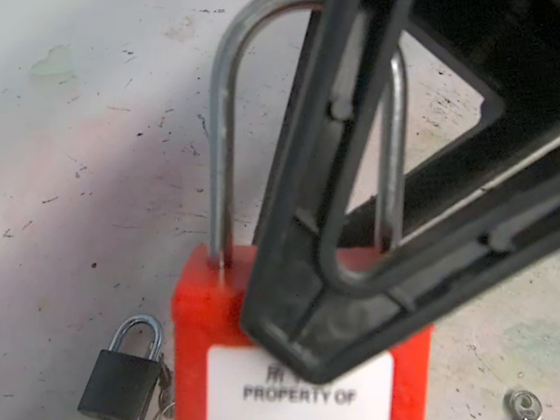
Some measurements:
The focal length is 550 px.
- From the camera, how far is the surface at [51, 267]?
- About 13.0 inches
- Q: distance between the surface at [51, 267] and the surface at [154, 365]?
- About 3.8 inches
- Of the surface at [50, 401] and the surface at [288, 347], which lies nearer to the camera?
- The surface at [288, 347]
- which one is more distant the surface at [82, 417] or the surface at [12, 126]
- The surface at [12, 126]
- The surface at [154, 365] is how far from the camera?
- About 11.1 inches
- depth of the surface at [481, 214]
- About 2.8 inches
